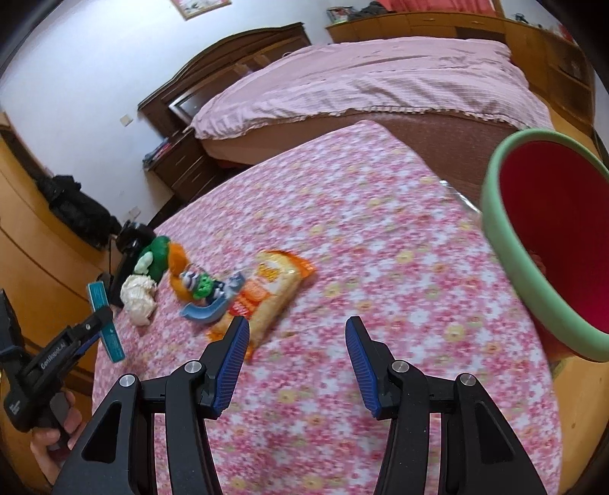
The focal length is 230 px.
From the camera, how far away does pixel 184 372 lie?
7.0 centimetres

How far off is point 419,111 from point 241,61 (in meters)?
2.040

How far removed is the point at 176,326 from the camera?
232 millimetres

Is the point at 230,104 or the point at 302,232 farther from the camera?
the point at 230,104

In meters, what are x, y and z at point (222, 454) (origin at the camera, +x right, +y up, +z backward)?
(-0.061, -0.153, -0.131)

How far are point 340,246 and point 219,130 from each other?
138.2cm

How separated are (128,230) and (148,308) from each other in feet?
0.587

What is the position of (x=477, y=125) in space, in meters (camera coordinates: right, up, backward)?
(0.428, 0.325, -0.369)

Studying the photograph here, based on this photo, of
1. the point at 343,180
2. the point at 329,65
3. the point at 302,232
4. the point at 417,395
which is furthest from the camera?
the point at 329,65

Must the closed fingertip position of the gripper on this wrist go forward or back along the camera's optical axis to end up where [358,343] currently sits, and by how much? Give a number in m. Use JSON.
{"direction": "back", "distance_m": 0.036}

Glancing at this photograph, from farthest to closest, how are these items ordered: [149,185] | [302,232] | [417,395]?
1. [149,185]
2. [302,232]
3. [417,395]

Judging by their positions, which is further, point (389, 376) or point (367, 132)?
point (367, 132)

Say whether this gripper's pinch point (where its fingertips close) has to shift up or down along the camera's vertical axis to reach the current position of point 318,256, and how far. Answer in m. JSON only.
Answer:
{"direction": "up", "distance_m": 0.040}

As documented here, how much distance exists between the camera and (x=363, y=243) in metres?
0.188

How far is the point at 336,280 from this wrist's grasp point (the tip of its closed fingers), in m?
0.063

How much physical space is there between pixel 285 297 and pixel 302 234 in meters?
0.071

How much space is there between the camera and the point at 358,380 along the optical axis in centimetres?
8.7

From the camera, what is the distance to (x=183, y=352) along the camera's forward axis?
20.7 centimetres

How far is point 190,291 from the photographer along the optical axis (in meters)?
0.213

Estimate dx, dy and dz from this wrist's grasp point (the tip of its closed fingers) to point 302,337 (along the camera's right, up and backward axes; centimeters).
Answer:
(0.1, -2.1, -3.9)

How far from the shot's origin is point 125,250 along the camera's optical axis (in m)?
0.333

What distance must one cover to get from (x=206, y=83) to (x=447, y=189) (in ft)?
7.154

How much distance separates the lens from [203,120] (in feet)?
4.477

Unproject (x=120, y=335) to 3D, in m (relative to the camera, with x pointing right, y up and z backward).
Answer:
(-0.285, -0.119, -0.280)

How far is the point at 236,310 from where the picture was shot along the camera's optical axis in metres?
0.182

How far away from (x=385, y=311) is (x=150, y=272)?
31.2cm
